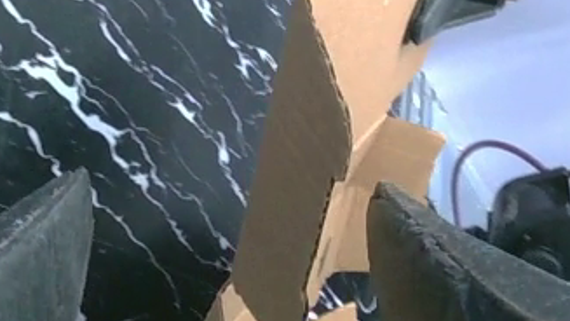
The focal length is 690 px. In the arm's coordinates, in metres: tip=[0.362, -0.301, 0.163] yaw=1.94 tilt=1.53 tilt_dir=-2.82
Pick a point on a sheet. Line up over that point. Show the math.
Sheet: pixel (337, 86)
Where the gripper would land: (225, 194)
Error right in the picture ≈ -0.003 m
Error up in the picture ≈ 0.013 m
Picture right, in the arm's axes = (cos(yaw), sin(yaw)) = (cos(1.94), sin(1.94)) = (-0.361, 0.933)
Picture up, in the arm's axes = (-sin(yaw), cos(yaw)) = (-0.933, -0.361)
Move = error right · picture right + error up · picture up = -0.003 · (-0.361, 0.933) + 0.013 · (-0.933, -0.361) = (-0.011, -0.007) m
Goal = tip + move = (0.362, -0.301) + (-0.011, -0.007) = (0.351, -0.308) m
Distance to move = √((-0.011)² + (-0.007)²) = 0.013 m
Lined up before moving (within 0.02 m)? 0.013 < 0.02, so yes
